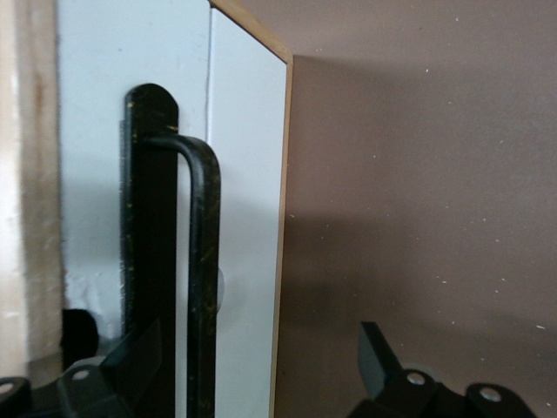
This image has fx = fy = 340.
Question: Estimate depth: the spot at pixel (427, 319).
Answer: 253 millimeters

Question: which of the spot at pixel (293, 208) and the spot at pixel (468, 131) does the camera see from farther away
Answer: The spot at pixel (293, 208)

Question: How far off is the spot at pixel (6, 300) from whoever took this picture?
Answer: 110 millimeters

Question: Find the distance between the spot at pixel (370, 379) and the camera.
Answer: 130 millimeters

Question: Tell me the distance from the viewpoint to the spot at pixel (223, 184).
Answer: 204 millimeters

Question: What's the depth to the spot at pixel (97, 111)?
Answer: 123 millimeters

